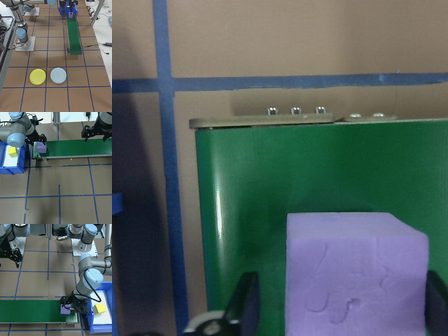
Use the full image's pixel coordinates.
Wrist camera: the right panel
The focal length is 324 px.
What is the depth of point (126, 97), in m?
0.234
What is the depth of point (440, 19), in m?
0.260
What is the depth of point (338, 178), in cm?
18.8
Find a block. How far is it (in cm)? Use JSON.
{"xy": [356, 273], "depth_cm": 14.0}
